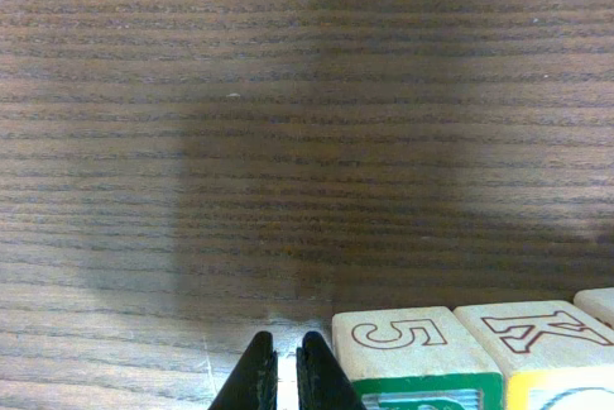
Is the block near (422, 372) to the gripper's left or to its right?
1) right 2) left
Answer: 1) right
